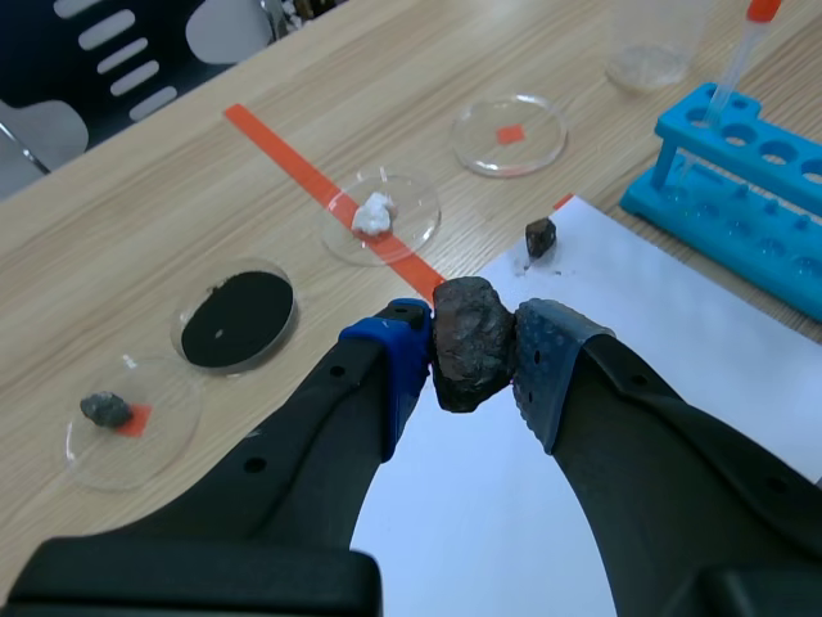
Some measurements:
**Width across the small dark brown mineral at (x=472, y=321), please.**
roughly 0.9 inches

